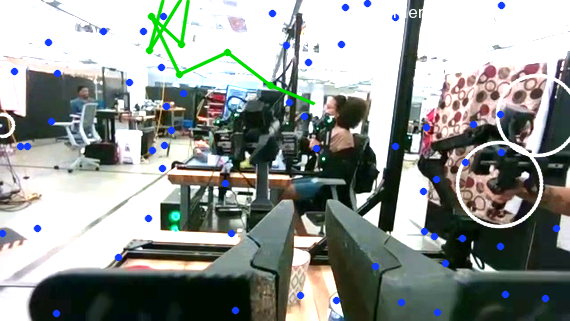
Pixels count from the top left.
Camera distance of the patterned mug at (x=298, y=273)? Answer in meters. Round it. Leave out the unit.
0.6
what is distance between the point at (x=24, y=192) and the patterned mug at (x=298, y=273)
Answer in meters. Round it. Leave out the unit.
4.5
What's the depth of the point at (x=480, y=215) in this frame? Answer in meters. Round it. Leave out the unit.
2.4
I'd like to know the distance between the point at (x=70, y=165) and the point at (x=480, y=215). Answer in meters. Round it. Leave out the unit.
5.8
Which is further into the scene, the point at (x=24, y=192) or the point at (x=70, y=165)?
point at (x=70, y=165)
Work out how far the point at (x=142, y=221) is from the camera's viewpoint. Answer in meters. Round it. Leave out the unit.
3.1
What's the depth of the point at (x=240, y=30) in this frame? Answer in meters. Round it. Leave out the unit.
4.8
